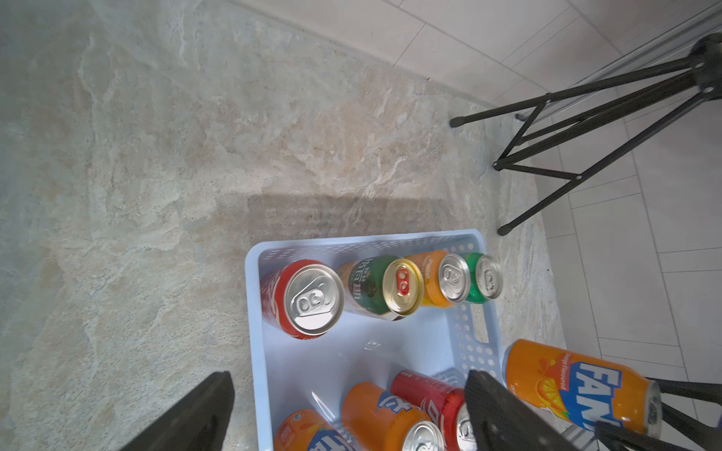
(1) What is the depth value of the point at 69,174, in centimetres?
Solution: Somewhere near 23.0 cm.
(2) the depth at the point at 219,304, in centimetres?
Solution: Somewhere near 27.2 cm.
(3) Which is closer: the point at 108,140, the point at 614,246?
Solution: Looks like the point at 108,140.
